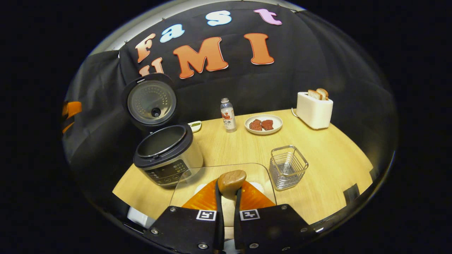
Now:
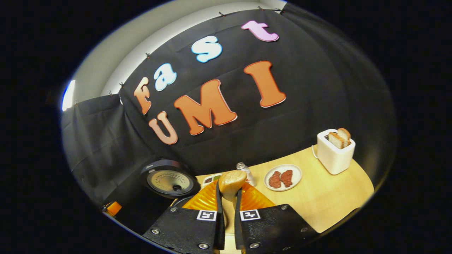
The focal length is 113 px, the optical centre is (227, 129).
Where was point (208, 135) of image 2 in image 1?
[197, 81]
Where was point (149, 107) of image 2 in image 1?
[146, 56]
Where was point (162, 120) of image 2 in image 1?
[155, 65]
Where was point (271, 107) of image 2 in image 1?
[259, 65]
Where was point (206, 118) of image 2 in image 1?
[200, 63]
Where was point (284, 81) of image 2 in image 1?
[275, 50]
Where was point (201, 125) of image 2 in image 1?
[192, 69]
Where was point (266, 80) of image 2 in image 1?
[260, 46]
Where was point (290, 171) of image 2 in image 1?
[270, 120]
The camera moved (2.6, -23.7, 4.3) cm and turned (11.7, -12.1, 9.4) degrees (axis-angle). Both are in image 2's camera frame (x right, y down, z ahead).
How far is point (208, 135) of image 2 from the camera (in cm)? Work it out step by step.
Same point in image 1: (197, 81)
Lens distortion: too large to triangulate
Estimated depth ≈ 74.1 cm
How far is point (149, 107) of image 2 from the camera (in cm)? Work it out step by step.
Same point in image 1: (146, 56)
Lens distortion: too large to triangulate
Estimated depth ≈ 73.9 cm
